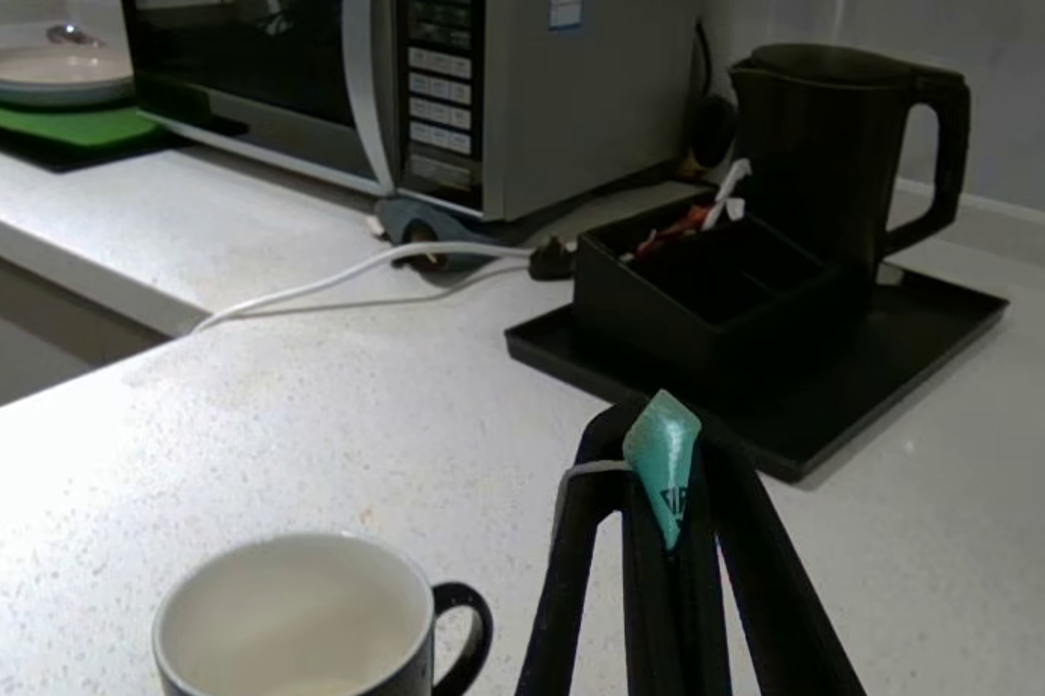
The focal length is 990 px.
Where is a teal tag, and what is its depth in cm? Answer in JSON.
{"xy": [663, 436], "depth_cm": 10.9}
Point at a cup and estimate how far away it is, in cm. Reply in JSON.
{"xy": [300, 618], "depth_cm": 36.0}
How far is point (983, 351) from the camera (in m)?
0.761
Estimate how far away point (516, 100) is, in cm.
80.5
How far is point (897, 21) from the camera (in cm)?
93.4
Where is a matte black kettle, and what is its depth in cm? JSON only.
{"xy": [831, 96], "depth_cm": 69.5}
